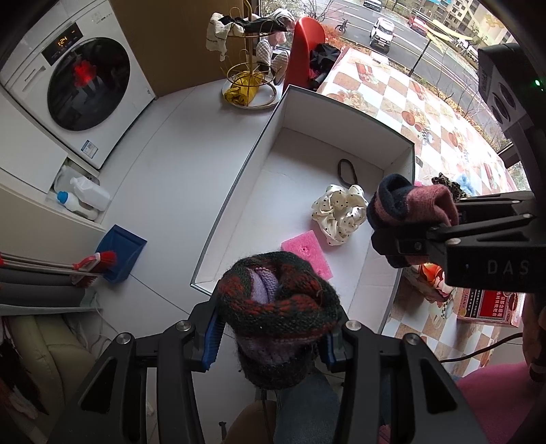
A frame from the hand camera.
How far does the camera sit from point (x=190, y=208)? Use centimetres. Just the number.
88
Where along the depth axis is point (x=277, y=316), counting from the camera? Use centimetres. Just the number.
7
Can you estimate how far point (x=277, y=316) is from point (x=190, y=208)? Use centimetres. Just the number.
89
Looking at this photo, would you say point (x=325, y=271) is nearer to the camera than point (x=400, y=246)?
no
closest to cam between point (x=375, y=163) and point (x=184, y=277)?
point (x=375, y=163)
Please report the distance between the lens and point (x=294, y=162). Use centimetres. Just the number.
32
